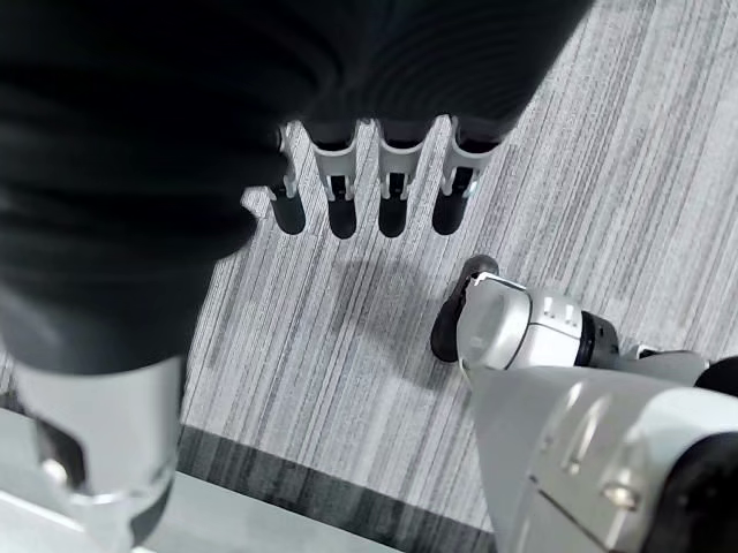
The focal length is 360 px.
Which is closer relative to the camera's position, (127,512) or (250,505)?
(127,512)

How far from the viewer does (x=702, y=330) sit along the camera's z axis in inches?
22.15

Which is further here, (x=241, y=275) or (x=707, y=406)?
(x=241, y=275)

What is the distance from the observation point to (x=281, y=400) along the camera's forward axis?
57.9cm

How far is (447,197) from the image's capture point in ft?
0.582

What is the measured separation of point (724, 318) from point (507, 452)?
1.958 ft

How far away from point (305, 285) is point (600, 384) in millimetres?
439

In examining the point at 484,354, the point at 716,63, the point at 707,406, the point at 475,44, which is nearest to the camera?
the point at 475,44

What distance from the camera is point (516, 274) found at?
0.567 m

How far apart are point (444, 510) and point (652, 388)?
532 millimetres

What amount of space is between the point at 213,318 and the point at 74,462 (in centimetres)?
52.4

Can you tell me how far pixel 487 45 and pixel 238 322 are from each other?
1.811 feet

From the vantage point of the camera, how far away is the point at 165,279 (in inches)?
2.39

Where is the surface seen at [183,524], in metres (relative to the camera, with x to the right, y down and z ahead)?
(-0.213, 0.294, 0.464)

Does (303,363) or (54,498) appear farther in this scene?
(303,363)

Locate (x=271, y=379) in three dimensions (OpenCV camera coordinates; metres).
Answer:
(-0.127, 0.136, 0.577)

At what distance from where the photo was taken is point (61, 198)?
0.051 meters

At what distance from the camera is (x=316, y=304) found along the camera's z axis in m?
0.569

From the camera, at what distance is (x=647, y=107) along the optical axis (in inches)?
21.52

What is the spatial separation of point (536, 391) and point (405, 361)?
0.362 m

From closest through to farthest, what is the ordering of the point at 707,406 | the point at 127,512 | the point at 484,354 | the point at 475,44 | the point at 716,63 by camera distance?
the point at 475,44, the point at 127,512, the point at 707,406, the point at 484,354, the point at 716,63

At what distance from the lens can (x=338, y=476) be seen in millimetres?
588

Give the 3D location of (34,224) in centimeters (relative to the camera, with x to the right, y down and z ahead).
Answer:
(-4.4, -1.0, 5.0)
